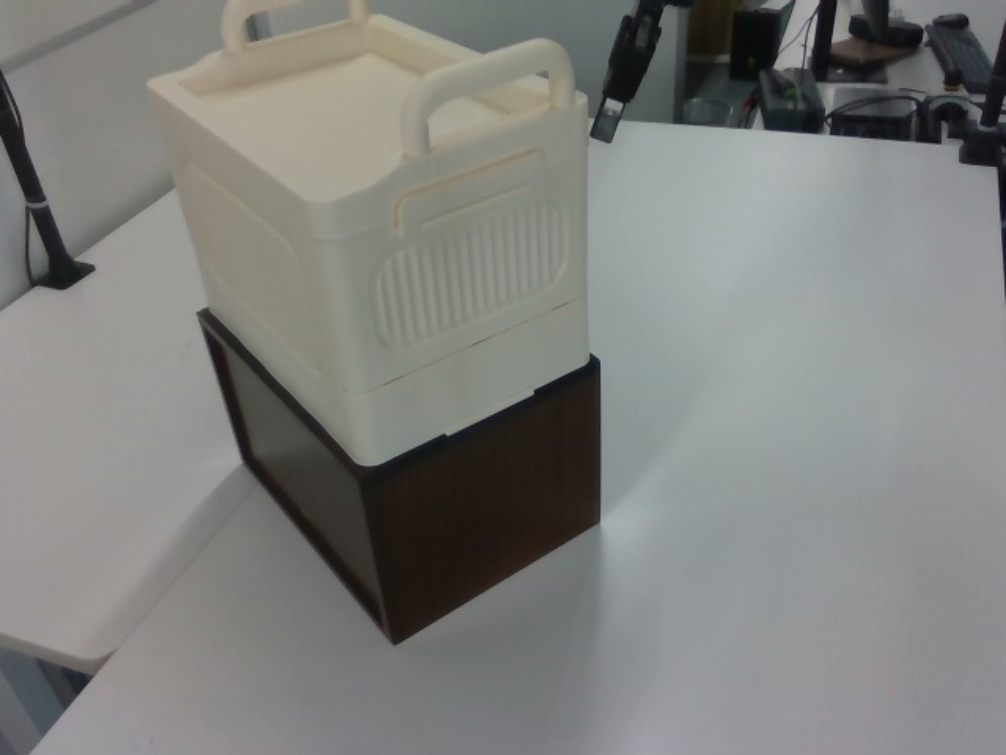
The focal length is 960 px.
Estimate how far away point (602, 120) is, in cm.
87.3
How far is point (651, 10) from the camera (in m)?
0.816
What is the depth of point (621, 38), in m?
0.844
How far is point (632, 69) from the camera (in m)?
0.825
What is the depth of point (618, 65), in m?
0.825
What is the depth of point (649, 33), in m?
0.821
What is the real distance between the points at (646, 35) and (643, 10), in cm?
2.4
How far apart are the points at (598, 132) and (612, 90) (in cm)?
4.4
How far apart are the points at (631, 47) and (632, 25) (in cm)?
3.0
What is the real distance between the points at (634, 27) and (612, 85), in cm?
5.1
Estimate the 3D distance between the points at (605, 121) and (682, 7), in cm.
11.6
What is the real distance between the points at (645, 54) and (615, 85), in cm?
4.5
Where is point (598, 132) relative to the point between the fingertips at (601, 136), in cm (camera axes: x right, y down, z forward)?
-0.4, -0.1, -0.8
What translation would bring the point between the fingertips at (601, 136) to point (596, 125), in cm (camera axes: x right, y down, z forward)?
-0.5, -0.8, -1.0
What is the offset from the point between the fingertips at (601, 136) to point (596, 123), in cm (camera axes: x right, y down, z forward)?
-0.5, -0.9, -1.1
